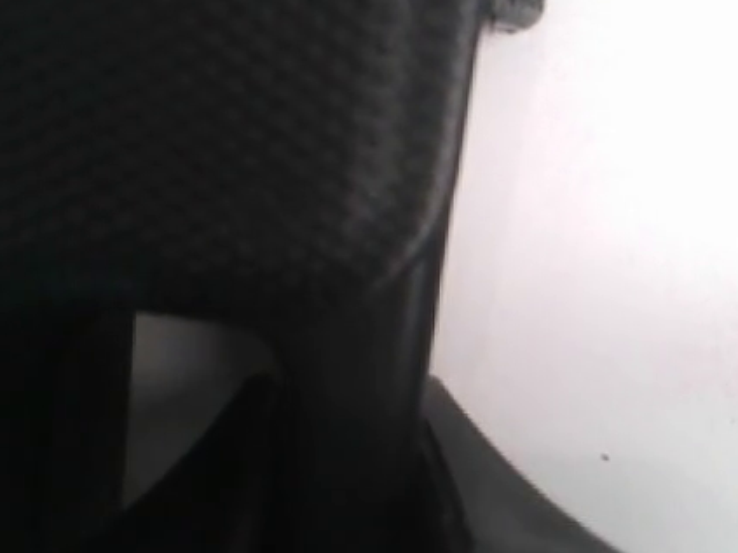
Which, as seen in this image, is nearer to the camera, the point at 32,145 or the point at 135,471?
the point at 32,145

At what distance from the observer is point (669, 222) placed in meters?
0.120

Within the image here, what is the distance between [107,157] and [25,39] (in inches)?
0.42

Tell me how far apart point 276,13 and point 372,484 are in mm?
45

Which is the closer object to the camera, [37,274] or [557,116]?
[37,274]

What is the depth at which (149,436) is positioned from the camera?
0.414 ft

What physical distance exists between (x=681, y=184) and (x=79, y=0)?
0.084 meters

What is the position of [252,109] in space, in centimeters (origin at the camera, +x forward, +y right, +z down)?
(6.7, -0.9, -1.3)

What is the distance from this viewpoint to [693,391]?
4.92 inches

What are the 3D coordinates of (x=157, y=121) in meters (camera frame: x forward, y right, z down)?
(0.066, -0.017, -0.012)

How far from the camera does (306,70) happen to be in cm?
6.7

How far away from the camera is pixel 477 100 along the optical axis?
0.117 metres

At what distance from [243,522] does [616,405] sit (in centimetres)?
6.7

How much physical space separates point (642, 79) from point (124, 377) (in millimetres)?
82

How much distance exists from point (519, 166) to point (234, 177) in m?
0.060

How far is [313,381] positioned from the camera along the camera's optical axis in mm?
80

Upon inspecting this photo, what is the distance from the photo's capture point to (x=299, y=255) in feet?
0.228

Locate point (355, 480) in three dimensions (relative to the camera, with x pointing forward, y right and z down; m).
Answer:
(0.083, -0.001, 0.019)

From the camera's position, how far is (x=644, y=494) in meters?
0.129

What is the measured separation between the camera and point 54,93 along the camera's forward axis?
0.065 m

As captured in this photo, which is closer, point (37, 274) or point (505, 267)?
point (37, 274)
